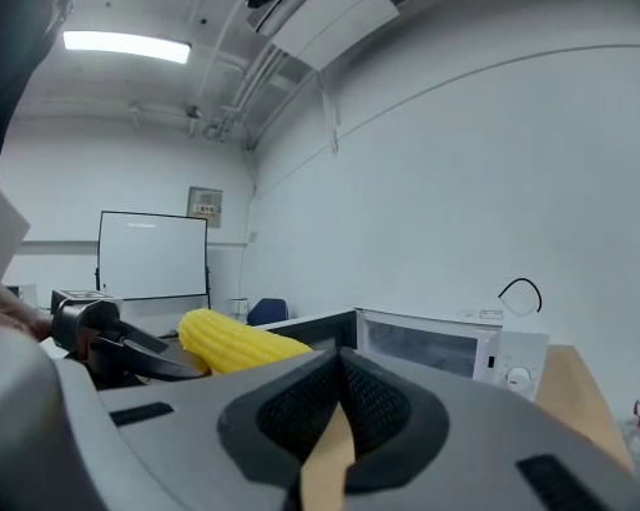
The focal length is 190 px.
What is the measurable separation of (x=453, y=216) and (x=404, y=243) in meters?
0.276

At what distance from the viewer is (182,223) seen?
69.18 inches

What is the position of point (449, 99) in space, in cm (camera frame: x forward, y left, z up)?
(65.9, -64.5, 81.7)

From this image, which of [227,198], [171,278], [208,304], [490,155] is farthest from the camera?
[227,198]

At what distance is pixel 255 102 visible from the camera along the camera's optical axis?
177.3 centimetres

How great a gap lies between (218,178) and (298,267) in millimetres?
1738

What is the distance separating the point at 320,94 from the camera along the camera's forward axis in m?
1.478

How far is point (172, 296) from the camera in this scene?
1.652 meters

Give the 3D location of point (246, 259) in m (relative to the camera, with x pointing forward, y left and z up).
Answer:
(2.445, 0.980, -0.058)

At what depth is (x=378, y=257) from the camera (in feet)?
3.350

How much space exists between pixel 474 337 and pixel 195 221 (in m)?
2.330

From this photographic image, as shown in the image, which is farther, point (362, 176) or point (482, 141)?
point (362, 176)

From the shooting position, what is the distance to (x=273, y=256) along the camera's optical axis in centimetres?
197.5

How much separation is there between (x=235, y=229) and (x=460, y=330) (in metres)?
2.566

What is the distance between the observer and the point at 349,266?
118.1 centimetres

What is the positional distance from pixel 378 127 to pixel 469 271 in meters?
0.990

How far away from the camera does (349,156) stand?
119.4 centimetres

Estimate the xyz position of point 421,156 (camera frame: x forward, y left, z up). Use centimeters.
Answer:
(81.5, -51.1, 51.7)

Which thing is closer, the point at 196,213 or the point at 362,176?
the point at 362,176

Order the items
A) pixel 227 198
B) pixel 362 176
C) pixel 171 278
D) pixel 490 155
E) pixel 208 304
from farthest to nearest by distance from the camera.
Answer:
1. pixel 227 198
2. pixel 208 304
3. pixel 171 278
4. pixel 362 176
5. pixel 490 155

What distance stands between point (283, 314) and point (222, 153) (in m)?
2.281

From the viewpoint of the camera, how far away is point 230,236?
7.692 feet
